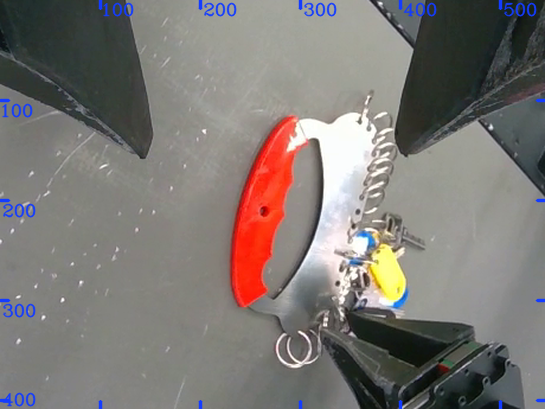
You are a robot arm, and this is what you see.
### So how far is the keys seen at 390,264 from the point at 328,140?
Roughly 10.2 cm.

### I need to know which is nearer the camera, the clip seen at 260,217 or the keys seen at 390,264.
The clip is nearer the lens.

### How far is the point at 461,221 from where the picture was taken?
It's 38.3 cm away.

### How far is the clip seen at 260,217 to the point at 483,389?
I get 14.9 cm.

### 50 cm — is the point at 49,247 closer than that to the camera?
yes

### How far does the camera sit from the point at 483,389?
It's 23.2 cm away.

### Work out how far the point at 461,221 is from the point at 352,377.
Looks like 17.3 cm.

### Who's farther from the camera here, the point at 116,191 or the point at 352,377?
It would be the point at 352,377.

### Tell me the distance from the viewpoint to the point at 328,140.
29.8 cm, roughly.

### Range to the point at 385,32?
31.3 cm.

